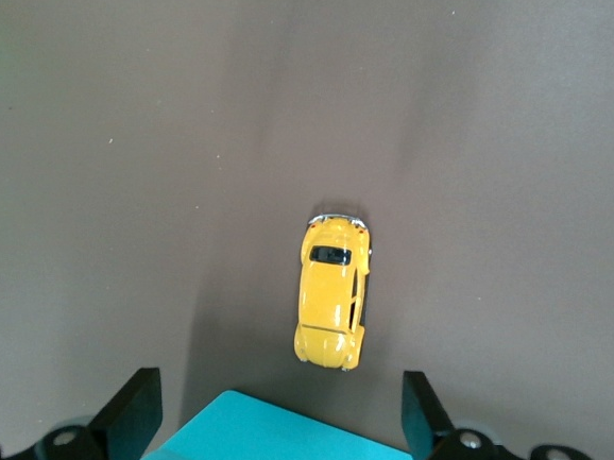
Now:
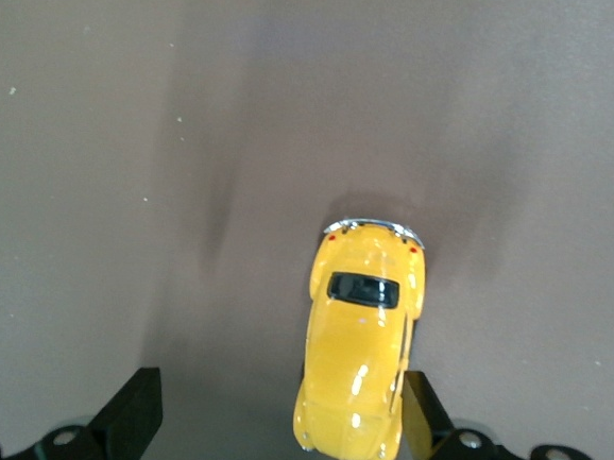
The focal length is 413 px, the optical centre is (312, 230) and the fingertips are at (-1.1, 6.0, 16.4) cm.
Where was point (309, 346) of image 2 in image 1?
[301, 293]
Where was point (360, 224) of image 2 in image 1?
[330, 217]
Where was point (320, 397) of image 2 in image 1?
[308, 325]
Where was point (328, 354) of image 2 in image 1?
[312, 296]
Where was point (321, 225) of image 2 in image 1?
[307, 219]
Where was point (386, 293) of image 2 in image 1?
[346, 258]
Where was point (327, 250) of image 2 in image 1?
[310, 234]
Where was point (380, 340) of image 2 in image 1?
[341, 284]
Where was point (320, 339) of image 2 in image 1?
[307, 288]
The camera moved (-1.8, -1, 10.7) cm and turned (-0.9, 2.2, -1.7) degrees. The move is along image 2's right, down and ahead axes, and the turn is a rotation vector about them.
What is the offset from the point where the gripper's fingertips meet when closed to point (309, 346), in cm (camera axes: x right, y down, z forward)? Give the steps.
In image 1: (301, 293)
Lens distortion: small
Without the rotation = (301, 293) rotated by (0.9, -2.2, 1.7) degrees = (283, 286)
Disparity in y = 286 - 346 = -60 px
Pixels from centre = 286 - 230 = 56 px
Depth = (focal length × move down - pixels from centre × move ahead) / disparity = (413 × (-1) - 56 × 10.7) / (-60) = (-413 - 599.2) / (-60) = -1012.2 / (-60) = 16.9 cm
Right of the camera = (x - centre x) × depth / focal length = (309 - 312) × 16.9 / 413 = -0.1 cm
Down from the camera = (y - centre y) × depth / focal length = (346 - 230) × 16.9 / 413 = 4.7 cm
From the fingertips = (right, down, depth) - fingertips = (-0.1, 4.7, 16.9) - (-1.1, 6.0, 16.4) = (1.0, -1.3, 0.5) cm
Would closing now pinch that exact spot? maybe
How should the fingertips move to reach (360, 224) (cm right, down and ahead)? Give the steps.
In image 1: (330, 217)
Lens distortion: small
Without the rotation = (330, 217) rotated by (0.9, -2.2, 1.7) degrees = (315, 211)
Disparity in x = 315 - 360 = -45 px
Pixels from centre = 315 - 312 = 3 px
Depth = (focal length × move right - pixels from centre × move ahead) / disparity = (413 × (-1.8) - 3 × 10.7) / (-45) = (-743.4 - 32.1) / (-45) = -775.5 / (-45) = 17.2 cm
Right of the camera = (x - centre x) × depth / focal length = (360 - 312) × 17.2 / 413 = 2.0 cm
Down from the camera = (y - centre y) × depth / focal length = (224 - 230) × 17.2 / 413 = -0.2 cm
From the fingertips = (right, down, depth) - fingertips = (2.0, -0.2, 17.2) - (-1.1, 6.0, 16.4) = (3.1, -6.2, 0.8) cm
Would closing now pinch that exact spot? no
